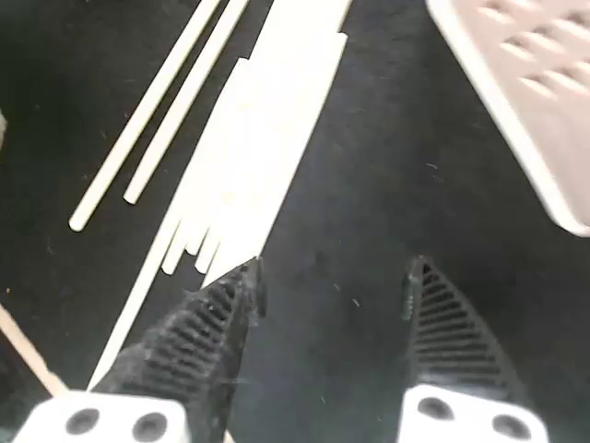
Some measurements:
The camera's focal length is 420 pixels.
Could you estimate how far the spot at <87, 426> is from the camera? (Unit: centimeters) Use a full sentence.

The spot at <87, 426> appears at a camera distance of 7.6 cm.

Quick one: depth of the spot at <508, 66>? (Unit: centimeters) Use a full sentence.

The distance between the lens and the spot at <508, 66> is 16.7 cm.

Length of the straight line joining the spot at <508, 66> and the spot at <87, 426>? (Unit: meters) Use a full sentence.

The distance separating the spot at <508, 66> and the spot at <87, 426> is roughly 0.181 m.

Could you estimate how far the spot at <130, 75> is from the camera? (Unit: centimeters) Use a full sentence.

The estimated depth of the spot at <130, 75> from the camera is 17.9 cm.

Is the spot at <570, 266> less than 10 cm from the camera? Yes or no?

no

